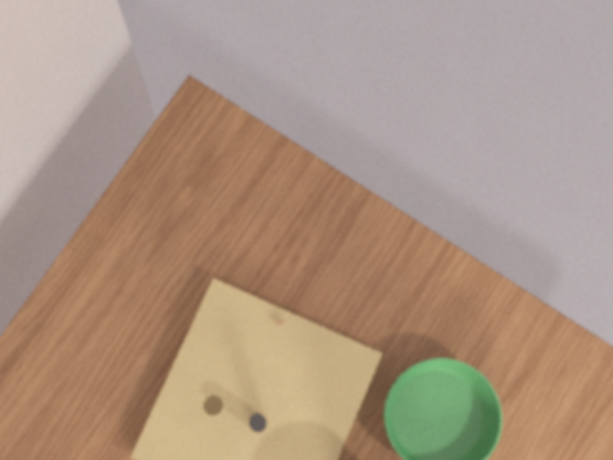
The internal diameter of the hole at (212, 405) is 2.0 centimetres.
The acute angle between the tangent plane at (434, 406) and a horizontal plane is 0°.
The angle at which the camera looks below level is 77°.
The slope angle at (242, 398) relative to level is 0°.
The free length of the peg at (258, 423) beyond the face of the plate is 3.8 centimetres.
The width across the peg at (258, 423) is 1.7 centimetres.
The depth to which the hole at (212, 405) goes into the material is 1.3 centimetres.
